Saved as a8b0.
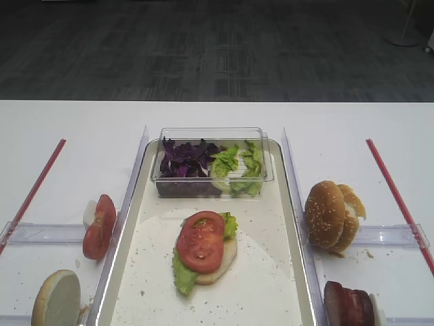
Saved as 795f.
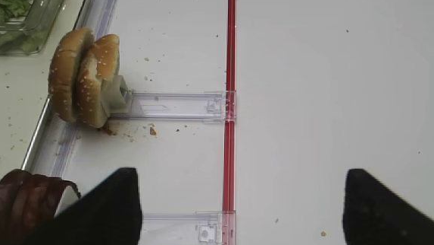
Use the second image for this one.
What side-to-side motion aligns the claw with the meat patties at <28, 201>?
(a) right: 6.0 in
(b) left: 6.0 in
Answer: b
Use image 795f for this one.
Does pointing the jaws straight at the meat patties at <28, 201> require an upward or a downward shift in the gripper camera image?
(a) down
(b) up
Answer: a
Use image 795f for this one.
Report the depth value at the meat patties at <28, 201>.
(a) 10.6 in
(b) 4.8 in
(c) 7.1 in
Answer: a
